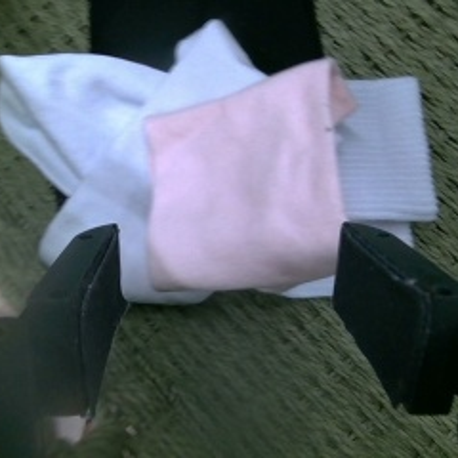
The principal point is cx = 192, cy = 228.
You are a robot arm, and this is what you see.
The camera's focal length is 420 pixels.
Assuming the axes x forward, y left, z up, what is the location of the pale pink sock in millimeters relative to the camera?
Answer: (155, -21, 7)
